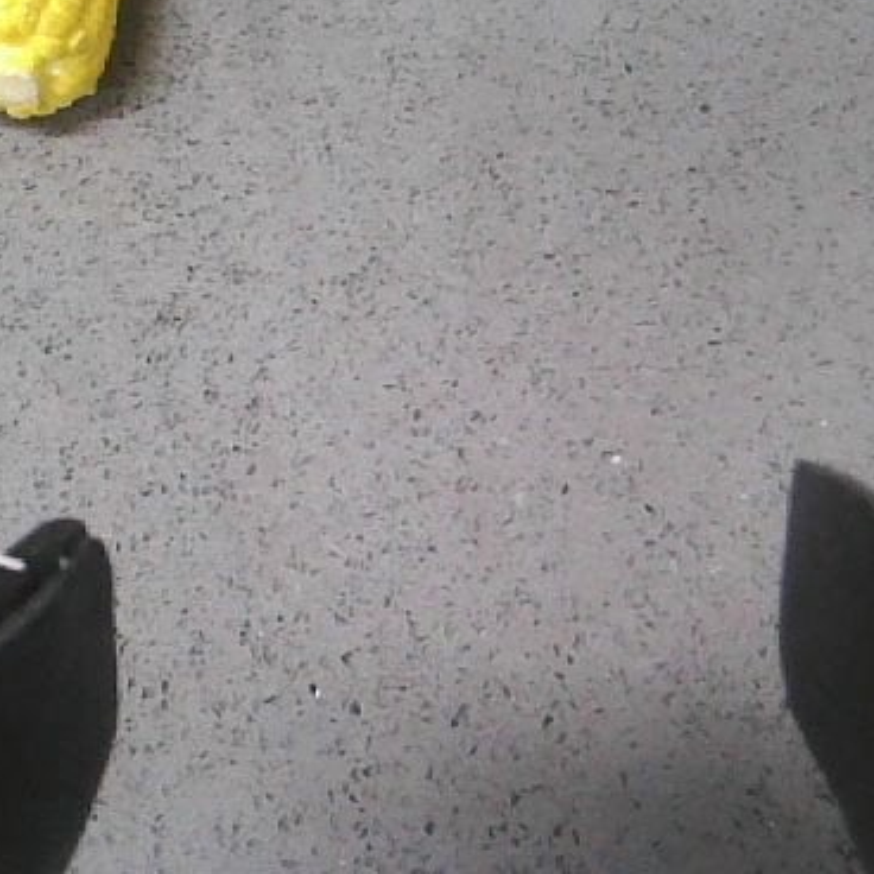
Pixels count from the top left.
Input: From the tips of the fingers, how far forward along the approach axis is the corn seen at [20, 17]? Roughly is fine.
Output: Approximately 9 inches.
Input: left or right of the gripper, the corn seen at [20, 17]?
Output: From what I can see, left.
